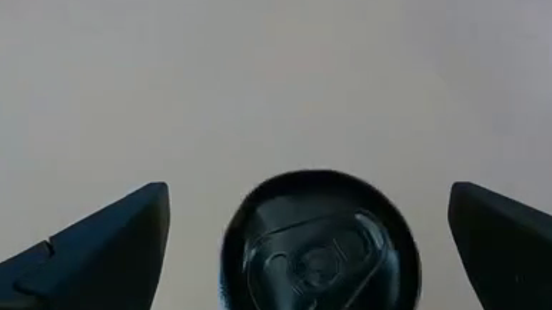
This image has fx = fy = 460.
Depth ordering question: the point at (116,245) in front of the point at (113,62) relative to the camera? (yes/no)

Yes.

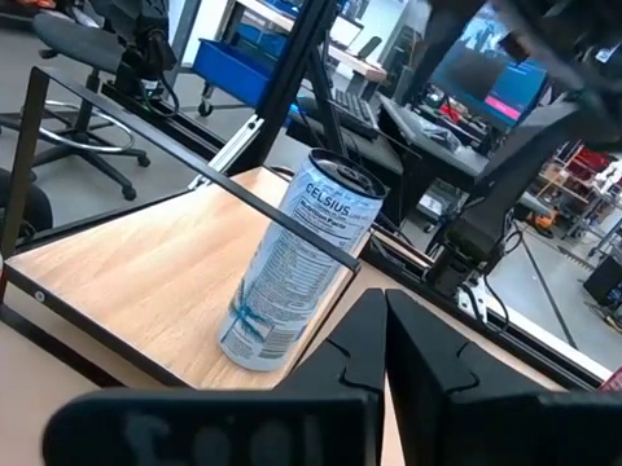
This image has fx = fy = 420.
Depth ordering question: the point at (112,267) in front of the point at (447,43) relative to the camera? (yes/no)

No.

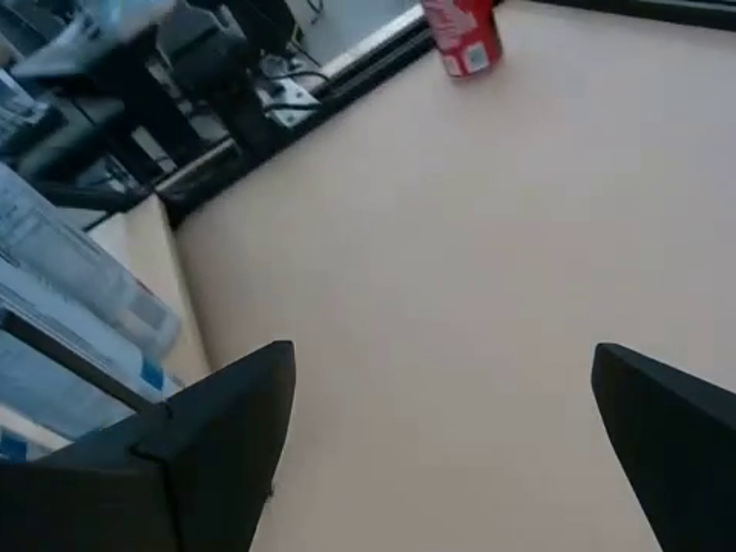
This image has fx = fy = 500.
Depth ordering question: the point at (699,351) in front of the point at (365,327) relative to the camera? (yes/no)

Yes.

